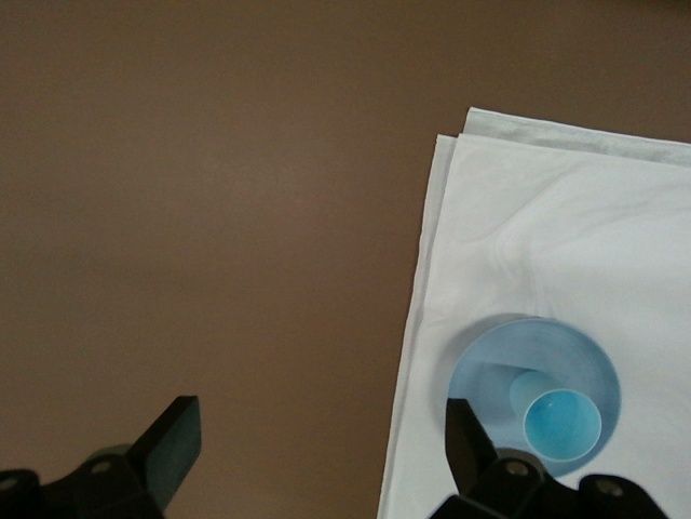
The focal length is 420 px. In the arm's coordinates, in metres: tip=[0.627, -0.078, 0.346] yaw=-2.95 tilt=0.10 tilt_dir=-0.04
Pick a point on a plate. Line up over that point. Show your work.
Plate: at (491, 361)
Spot straight below the gripper: (367, 295)
Gap right in the image: about 0.148 m
Gap up in the image: about -0.081 m
Image right, in the arm's axes = (cos(yaw), sin(yaw)) = (cos(-2.95), sin(-2.95)) = (-0.982, -0.190)
Image up, in the arm's axes = (-sin(yaw), cos(yaw)) = (0.190, -0.982)
Move = gap right * image right + gap up * image up = 0.148 * (-0.982, -0.190) + (-0.081) * (0.190, -0.982) = (-0.161, 0.051) m
Goal = tip + move = (0.627, -0.078) + (-0.161, 0.051) = (0.466, -0.027) m
Length of the move = sqrt((-0.161)^2 + 0.051^2) = 0.169 m
Lined up already (within 0.02 m)? 0.169 >= 0.02, so no
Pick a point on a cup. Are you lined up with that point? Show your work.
Cup: at (561, 421)
Spot straight below the gripper: (367, 295)
Gap right in the image: about 0.213 m
Gap up in the image: about -0.133 m
Image right, in the arm's axes = (cos(yaw), sin(yaw)) = (cos(-2.95), sin(-2.95)) = (-0.982, -0.190)
Image up, in the arm's axes = (-sin(yaw), cos(yaw)) = (0.190, -0.982)
Move = gap right * image right + gap up * image up = 0.213 * (-0.982, -0.190) + (-0.133) * (0.190, -0.982) = (-0.234, 0.090) m
Goal = tip + move = (0.627, -0.078) + (-0.234, 0.090) = (0.393, 0.012) m
Length of the move = sqrt((-0.234)^2 + 0.090^2) = 0.251 m
Lined up (within 0.02 m)? 0.251 >= 0.02, so no
